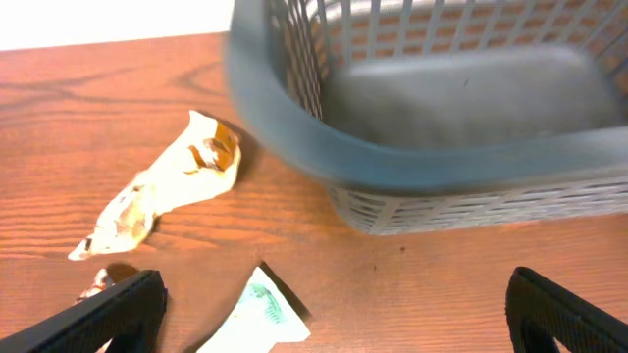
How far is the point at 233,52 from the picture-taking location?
125 millimetres

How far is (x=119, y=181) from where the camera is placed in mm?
412

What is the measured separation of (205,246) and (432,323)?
0.265 metres

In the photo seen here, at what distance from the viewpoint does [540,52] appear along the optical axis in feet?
1.379

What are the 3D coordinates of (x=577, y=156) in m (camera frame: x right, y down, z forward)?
(0.083, -0.007, 0.101)

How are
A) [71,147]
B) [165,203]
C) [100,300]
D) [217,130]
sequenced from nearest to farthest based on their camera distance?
[100,300], [165,203], [217,130], [71,147]

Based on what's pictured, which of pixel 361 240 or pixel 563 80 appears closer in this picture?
pixel 361 240

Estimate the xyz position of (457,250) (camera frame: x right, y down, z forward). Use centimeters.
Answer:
(16.0, 8.3, 35.9)

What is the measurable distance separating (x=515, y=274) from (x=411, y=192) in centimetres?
3.6

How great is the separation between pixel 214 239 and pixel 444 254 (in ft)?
0.871

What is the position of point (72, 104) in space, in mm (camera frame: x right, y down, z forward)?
(-361, -107, 466)

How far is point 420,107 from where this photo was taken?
1.329ft

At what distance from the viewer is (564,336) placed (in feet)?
0.227

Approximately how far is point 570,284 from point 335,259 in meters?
0.255

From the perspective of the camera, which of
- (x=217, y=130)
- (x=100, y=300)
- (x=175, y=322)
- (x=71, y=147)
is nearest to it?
(x=100, y=300)

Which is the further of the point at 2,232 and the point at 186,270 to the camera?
the point at 2,232

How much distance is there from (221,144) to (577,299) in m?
0.370

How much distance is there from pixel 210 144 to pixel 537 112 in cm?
40.6

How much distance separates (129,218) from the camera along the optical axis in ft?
1.109

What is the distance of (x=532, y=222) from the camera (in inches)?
14.48

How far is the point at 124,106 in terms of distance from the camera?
46.0 centimetres

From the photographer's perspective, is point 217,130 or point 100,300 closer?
point 100,300

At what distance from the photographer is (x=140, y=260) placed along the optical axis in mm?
371
